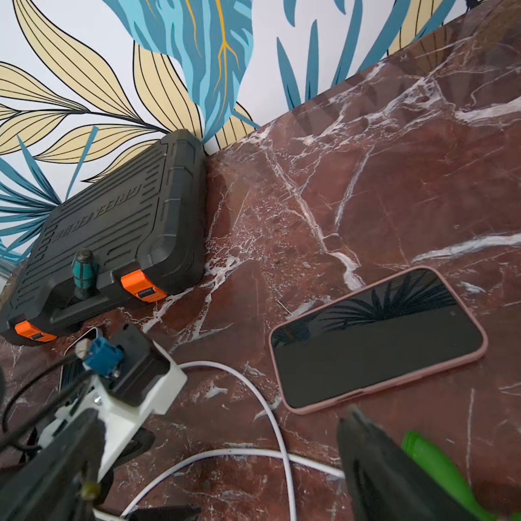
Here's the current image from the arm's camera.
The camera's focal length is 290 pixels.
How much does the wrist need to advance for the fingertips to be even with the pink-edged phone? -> Something like 0.117 m.
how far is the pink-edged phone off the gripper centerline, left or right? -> 0.137 m right, more or less.
